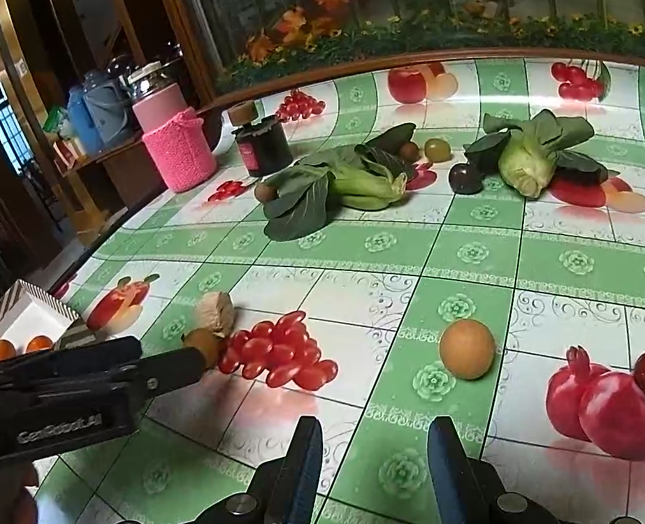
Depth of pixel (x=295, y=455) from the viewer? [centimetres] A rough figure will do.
9 cm.
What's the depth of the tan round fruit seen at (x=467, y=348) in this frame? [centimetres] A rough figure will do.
16 cm.
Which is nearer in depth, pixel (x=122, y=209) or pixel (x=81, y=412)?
Pixel (x=81, y=412).
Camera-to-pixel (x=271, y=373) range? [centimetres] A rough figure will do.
21 cm.
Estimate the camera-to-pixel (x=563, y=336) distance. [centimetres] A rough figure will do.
17 cm.
